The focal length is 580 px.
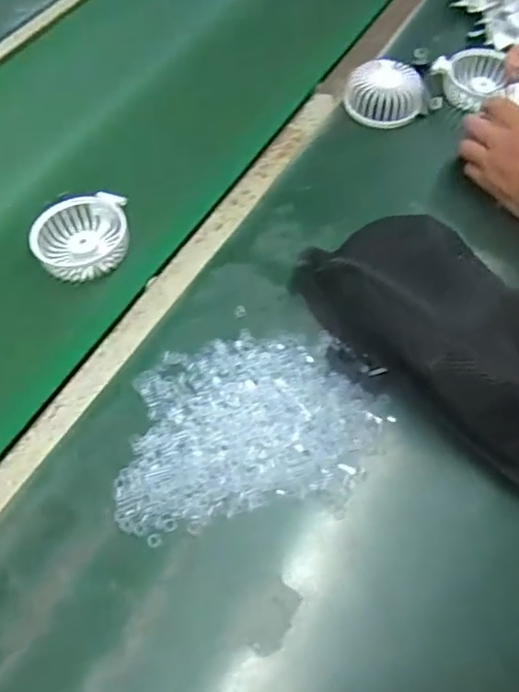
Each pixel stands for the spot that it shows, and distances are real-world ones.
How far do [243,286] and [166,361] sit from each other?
0.333ft

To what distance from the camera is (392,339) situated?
44.1cm

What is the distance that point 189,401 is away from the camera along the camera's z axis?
461 mm

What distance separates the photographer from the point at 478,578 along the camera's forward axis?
39.5 centimetres

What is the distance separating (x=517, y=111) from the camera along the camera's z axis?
0.532 metres

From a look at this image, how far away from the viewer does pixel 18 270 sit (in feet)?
1.971

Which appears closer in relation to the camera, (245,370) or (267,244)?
(245,370)

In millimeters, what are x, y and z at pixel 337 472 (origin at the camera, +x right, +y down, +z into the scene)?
(58, 94, 430)

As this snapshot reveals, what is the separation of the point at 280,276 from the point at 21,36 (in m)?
0.533

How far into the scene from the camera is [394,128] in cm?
65.5

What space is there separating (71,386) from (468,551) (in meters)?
0.337

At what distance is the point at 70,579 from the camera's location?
1.316 feet

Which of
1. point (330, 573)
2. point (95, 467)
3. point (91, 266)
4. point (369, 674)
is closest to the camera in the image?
point (369, 674)

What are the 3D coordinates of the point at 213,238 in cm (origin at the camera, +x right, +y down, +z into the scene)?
(-4.6, -10.6, 56.8)

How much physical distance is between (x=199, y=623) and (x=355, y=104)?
55.2cm

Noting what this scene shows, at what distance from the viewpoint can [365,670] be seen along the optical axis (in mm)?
359

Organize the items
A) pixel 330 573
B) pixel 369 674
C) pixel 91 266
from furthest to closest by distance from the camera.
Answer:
pixel 91 266, pixel 330 573, pixel 369 674

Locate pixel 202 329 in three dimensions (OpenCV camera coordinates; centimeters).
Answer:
(-5.0, -1.4, 50.4)

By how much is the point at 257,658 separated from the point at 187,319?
271mm

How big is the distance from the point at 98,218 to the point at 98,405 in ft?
0.688

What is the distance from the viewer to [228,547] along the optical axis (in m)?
0.408

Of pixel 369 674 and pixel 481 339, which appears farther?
pixel 481 339

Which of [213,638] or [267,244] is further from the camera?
[267,244]
